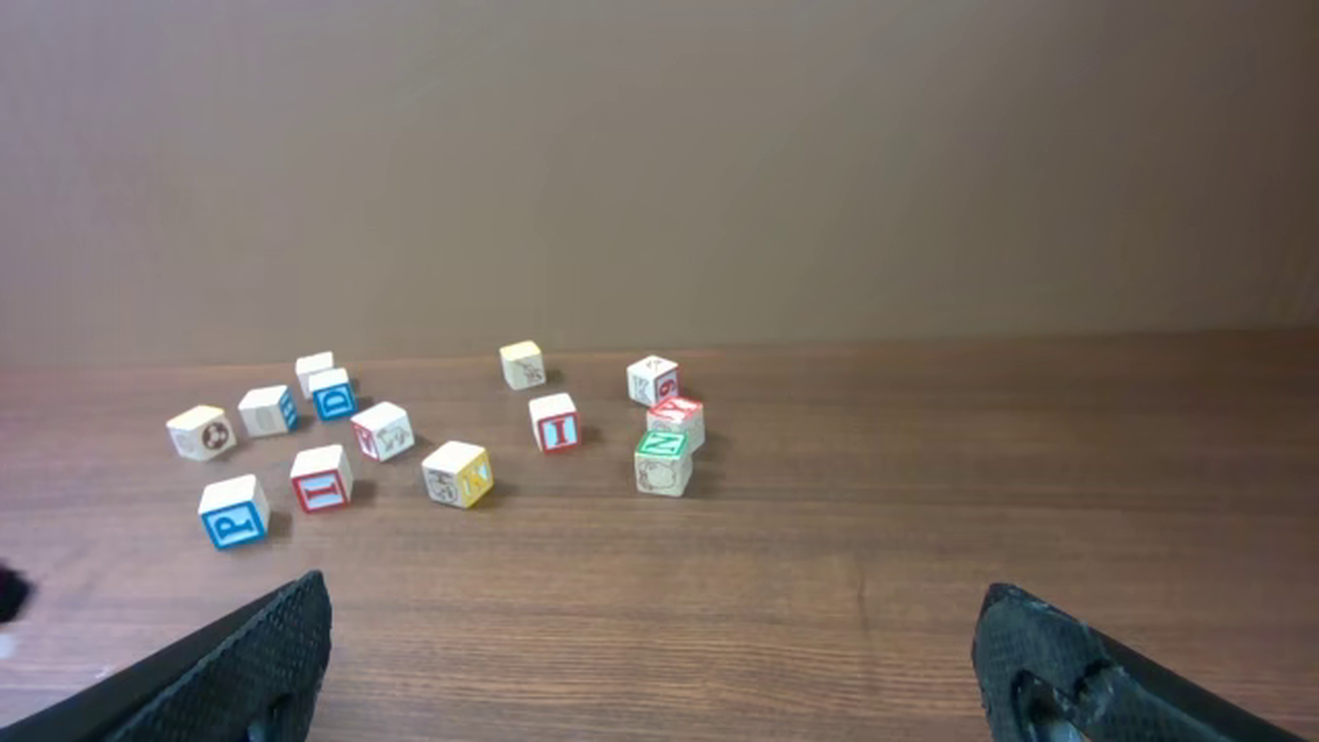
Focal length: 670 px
**Question:** The bird cube located at (456,466) width?
**Answer:** 4.3 cm.

**Question:** Can you tell me whether the bird cube located at (456,466) or the cat cube located at (203,435) is closer to the camera?
**Answer:** The bird cube.

**Question:** What's the distance from my viewpoint to the red-faced cube located at (557,425)?
**Answer:** 47.8 cm.

